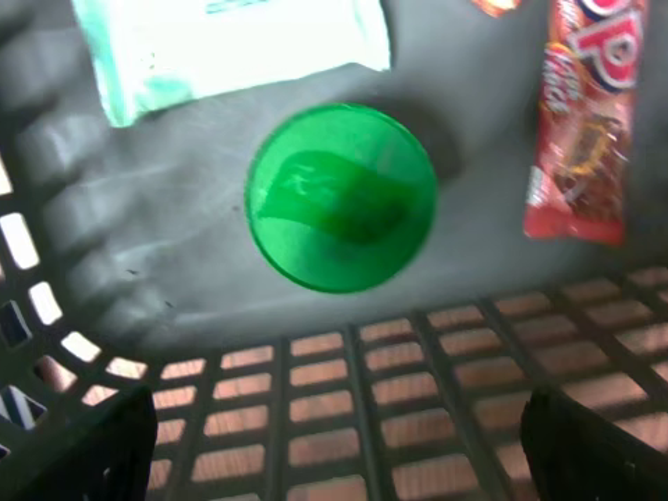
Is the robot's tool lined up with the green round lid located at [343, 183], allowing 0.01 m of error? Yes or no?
no

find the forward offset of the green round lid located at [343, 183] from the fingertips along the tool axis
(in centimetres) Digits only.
7.7

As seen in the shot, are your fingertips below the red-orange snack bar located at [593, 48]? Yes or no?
yes

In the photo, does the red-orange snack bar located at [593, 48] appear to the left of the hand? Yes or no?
no

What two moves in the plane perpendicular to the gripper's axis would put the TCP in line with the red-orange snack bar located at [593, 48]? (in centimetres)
right by 12.2 / up by 6.5

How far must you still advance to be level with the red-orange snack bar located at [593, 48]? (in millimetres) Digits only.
161

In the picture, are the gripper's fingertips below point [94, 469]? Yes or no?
no

